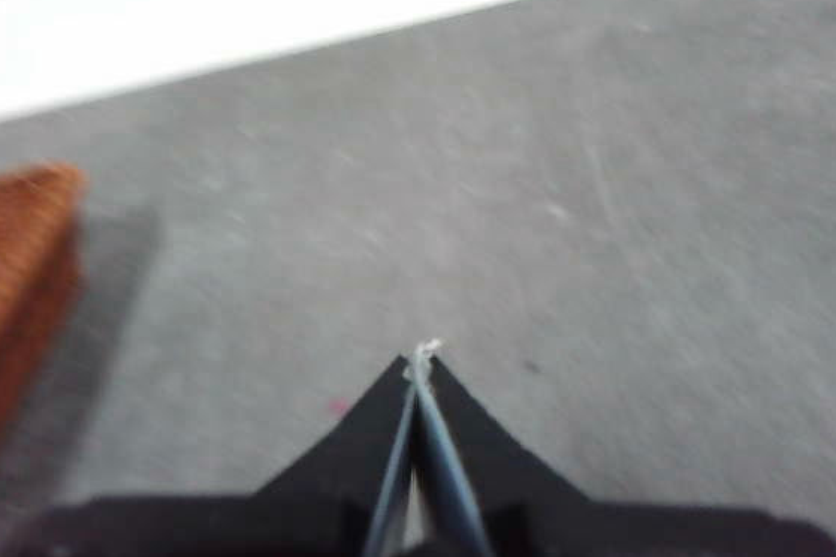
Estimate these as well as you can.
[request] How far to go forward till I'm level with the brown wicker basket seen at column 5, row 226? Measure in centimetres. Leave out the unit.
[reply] 28.2
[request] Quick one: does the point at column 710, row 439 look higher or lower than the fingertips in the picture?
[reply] lower
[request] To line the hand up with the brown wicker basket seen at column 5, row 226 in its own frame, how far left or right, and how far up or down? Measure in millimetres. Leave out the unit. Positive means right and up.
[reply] [-260, -73]
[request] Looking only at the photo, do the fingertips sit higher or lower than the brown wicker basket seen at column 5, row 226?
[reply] lower
